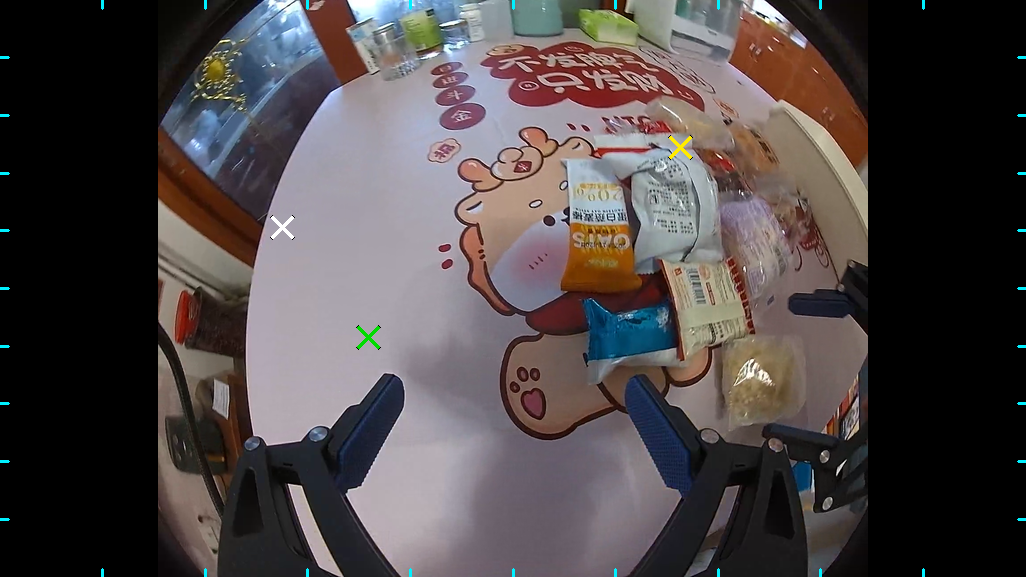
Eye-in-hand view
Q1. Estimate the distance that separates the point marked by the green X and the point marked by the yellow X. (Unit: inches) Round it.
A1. Approximately 11 inches

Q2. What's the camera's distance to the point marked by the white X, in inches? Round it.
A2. Approximately 10 inches

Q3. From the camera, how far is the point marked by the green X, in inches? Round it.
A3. Approximately 7 inches

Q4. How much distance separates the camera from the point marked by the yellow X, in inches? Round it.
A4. Approximately 6 inches

